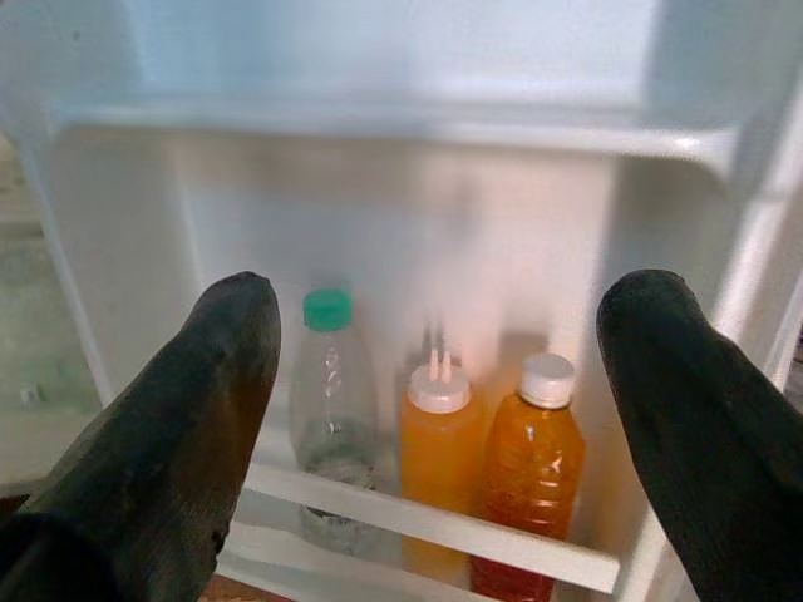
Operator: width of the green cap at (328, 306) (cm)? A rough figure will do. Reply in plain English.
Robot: The green cap at (328, 306) is roughly 3 cm across.
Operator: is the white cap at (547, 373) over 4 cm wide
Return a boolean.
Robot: false
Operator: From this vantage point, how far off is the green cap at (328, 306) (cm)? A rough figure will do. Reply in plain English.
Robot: Seen from the camera, the green cap at (328, 306) lies at a depth of 29 cm.
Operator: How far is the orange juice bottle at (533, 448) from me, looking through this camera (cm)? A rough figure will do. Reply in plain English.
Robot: The camera is separated from the orange juice bottle at (533, 448) by 26 cm.
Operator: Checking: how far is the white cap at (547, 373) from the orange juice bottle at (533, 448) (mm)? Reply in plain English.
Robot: Measured point to point, the white cap at (547, 373) and the orange juice bottle at (533, 448) are 40 mm apart.
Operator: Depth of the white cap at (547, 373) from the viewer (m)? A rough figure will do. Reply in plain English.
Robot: The camera sees the white cap at (547, 373) at a depth of 0.25 m.
